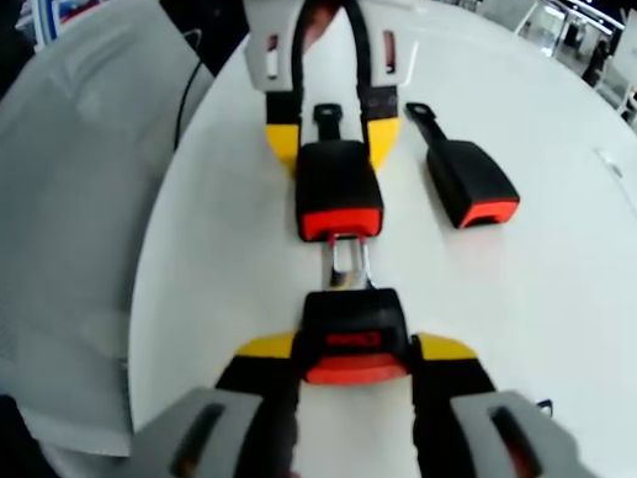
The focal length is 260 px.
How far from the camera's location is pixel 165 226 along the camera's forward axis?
170 millimetres

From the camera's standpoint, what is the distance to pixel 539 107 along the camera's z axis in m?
0.26

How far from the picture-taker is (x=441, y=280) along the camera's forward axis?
140mm

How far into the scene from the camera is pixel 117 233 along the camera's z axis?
0.562 ft

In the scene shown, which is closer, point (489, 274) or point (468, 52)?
point (489, 274)

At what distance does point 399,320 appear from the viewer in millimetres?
109

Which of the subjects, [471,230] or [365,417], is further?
[471,230]

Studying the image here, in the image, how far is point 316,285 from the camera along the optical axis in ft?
0.47

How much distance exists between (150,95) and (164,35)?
9.8 centimetres

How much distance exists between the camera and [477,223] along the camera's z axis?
0.490 feet

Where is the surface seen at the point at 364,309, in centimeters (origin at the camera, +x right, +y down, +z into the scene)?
(2.0, 3.2, 11.4)

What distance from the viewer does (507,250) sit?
14.5 centimetres

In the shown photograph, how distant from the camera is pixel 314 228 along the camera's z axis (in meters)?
0.14

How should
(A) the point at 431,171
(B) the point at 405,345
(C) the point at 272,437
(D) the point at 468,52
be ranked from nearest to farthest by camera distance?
(C) the point at 272,437, (B) the point at 405,345, (A) the point at 431,171, (D) the point at 468,52

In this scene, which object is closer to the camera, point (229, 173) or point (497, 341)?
point (497, 341)

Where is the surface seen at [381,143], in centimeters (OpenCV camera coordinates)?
(3.9, -6.0, 15.3)

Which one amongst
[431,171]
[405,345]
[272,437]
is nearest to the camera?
[272,437]

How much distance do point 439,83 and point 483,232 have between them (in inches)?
9.26

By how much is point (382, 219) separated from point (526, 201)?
0.14 meters

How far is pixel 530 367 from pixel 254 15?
25.7 cm

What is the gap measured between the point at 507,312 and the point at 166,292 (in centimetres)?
21.3

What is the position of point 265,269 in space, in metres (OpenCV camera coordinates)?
(-0.031, 0.018, 0.150)

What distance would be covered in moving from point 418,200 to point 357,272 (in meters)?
0.07
